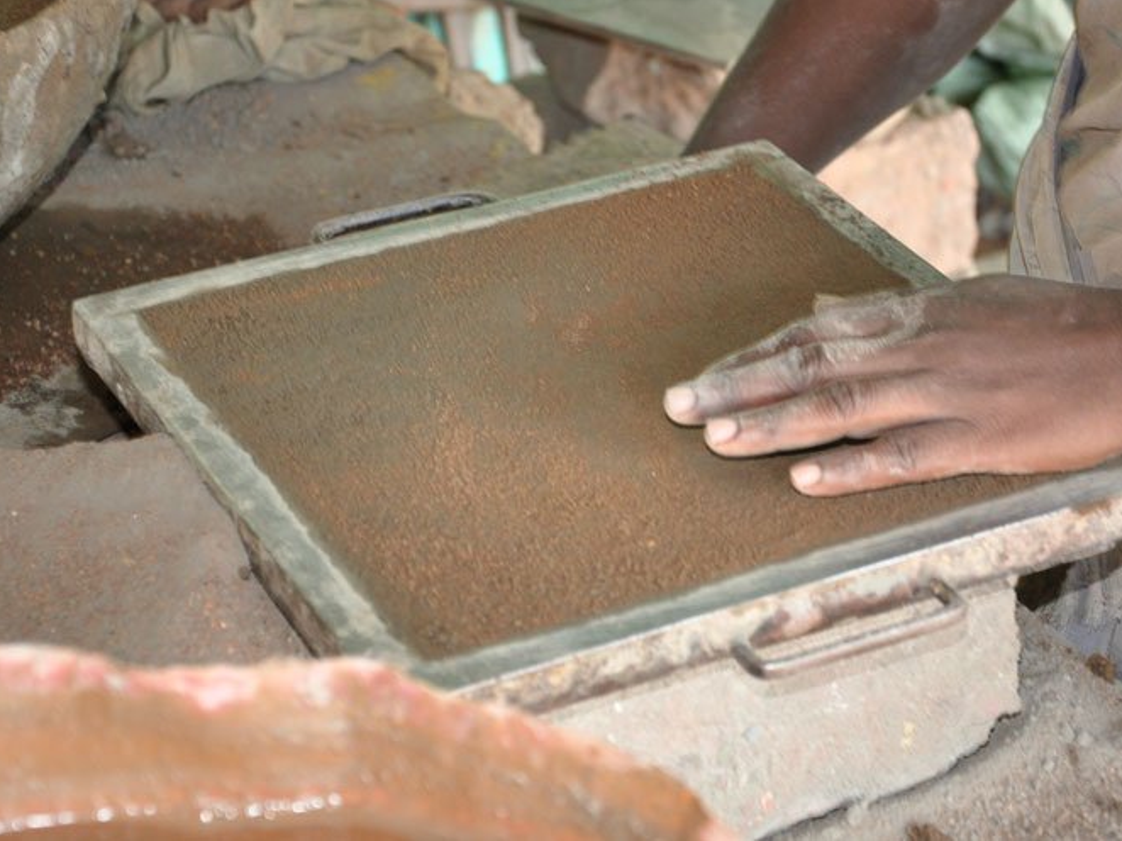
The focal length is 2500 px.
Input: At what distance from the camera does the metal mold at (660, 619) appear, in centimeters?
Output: Approximately 95.7 centimeters.
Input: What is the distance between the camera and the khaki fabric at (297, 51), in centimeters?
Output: It's 168.2 centimeters away.
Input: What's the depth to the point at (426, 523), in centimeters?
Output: 101.7 centimeters.
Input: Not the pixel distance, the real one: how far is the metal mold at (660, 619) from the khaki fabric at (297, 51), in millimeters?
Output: It comes to 824 millimeters.
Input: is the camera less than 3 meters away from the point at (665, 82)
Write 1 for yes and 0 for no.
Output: 1
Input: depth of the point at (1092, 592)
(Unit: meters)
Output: Depth: 1.336 meters.
